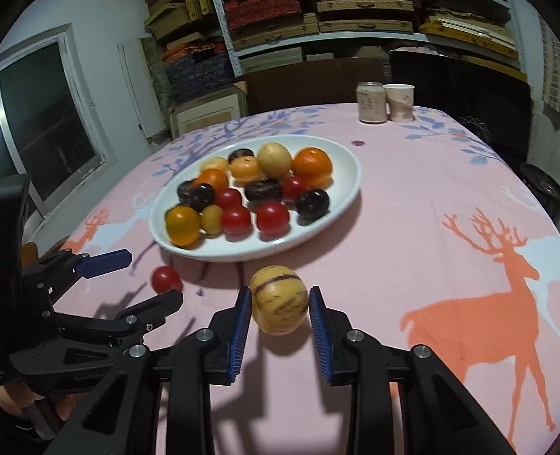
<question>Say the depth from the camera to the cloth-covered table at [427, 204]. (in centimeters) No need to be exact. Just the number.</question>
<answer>21</answer>
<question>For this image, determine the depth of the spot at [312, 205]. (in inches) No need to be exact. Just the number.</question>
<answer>8</answer>
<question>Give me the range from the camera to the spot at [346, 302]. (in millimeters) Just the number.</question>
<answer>153</answer>
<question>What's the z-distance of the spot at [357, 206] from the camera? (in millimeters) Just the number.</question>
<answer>229</answer>
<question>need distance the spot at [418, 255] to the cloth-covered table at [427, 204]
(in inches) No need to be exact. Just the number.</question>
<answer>3</answer>
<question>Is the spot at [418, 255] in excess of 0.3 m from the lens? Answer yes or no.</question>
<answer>No</answer>
